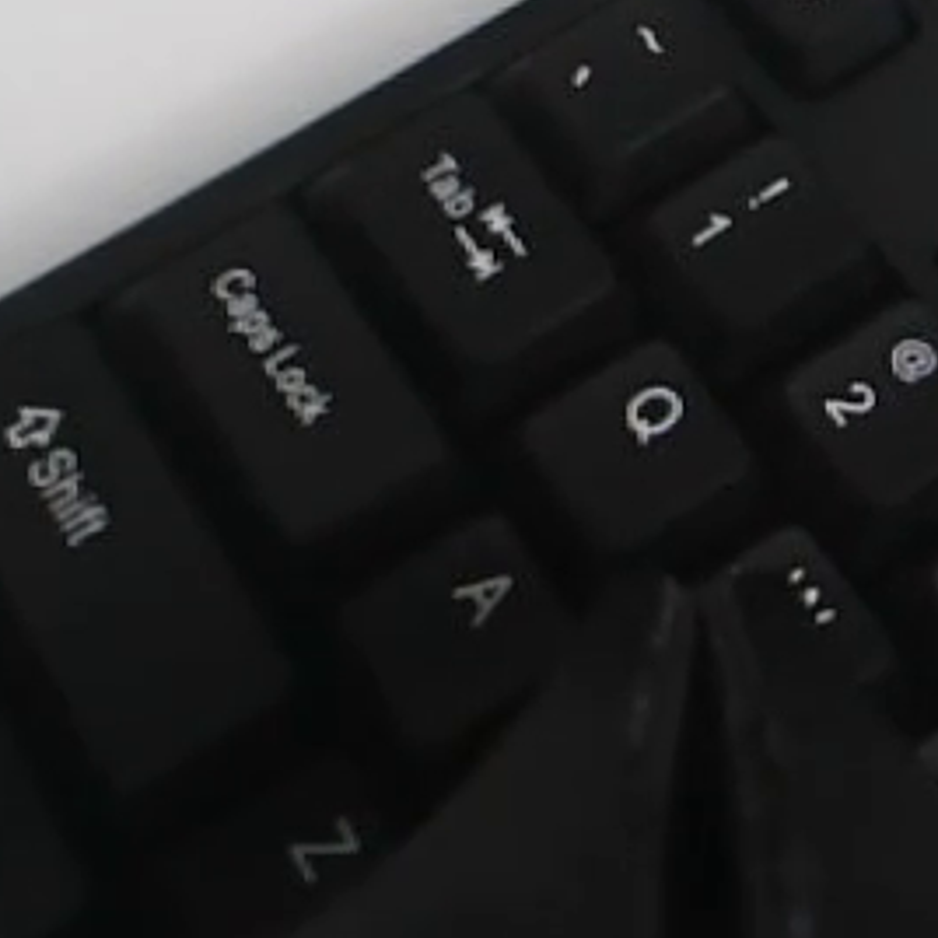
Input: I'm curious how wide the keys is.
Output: Roughly 14 millimeters.
